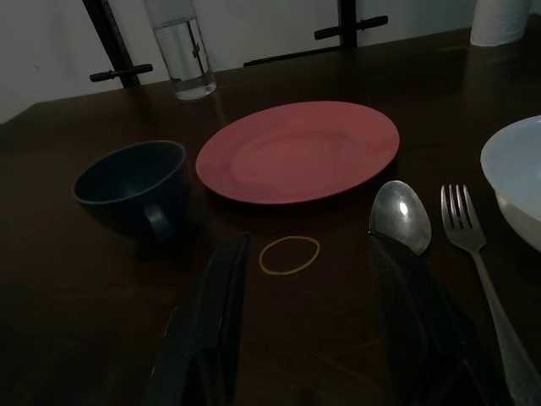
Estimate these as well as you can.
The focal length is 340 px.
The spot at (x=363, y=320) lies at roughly 20.5 cm from the camera.
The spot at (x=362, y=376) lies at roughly 18.0 cm from the camera.
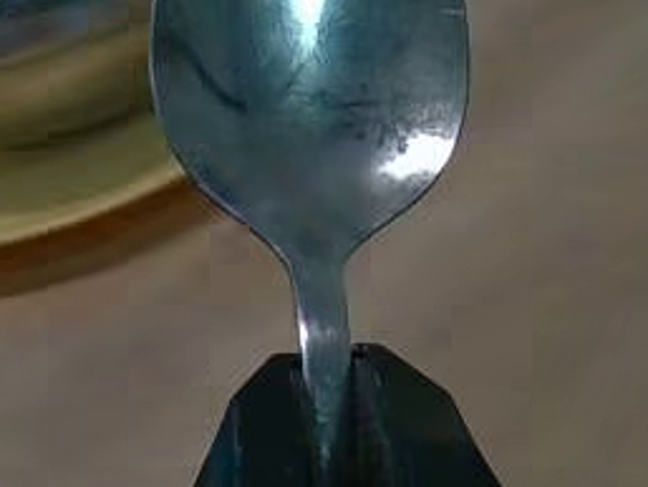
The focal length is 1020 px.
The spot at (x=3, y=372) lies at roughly 25.3 cm from the camera.
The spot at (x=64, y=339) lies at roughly 26.0 cm from the camera.
